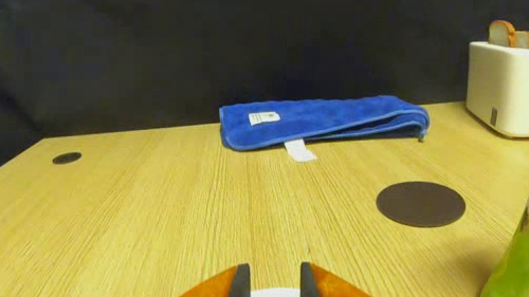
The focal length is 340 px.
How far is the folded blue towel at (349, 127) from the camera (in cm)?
57.1
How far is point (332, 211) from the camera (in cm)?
33.7
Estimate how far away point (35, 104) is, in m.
0.580
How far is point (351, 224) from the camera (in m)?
0.309
